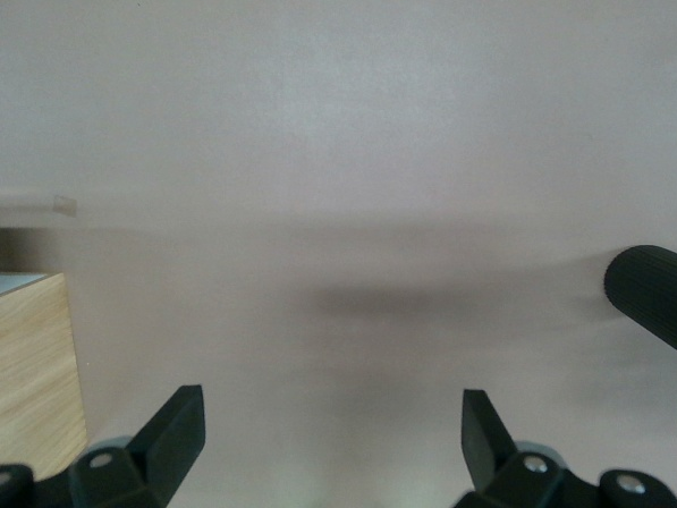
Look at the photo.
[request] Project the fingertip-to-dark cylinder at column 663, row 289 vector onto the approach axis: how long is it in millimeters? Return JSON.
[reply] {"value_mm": 282}
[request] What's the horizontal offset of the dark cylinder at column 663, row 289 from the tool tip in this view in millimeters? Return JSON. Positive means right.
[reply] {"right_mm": 322}
